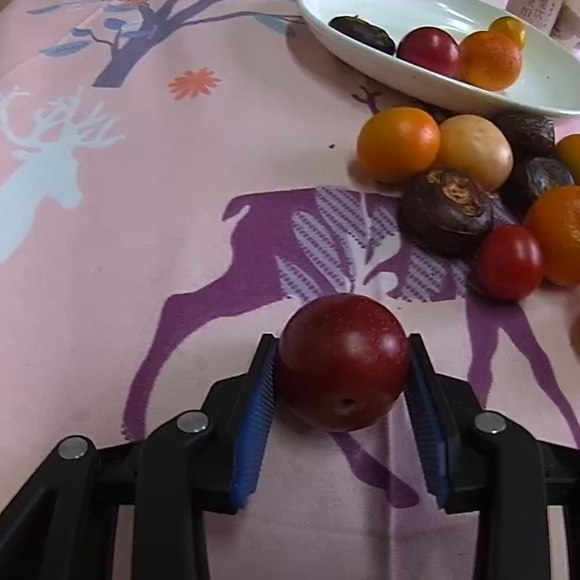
1. With the gripper at the image centre, which of its sides is less likely to bump the orange fruit located at (570, 221), left or right?
Left.
2. Would a robot be mistaken if it reported that the orange fruit located at (570, 221) appears left of the dark fruit located at (340, 372) in the camera image?
Yes.
3. If the hand sits mid-frame, which side of it, right or left, has less room to spare because of the white plate located at (552, 85)?
Right.
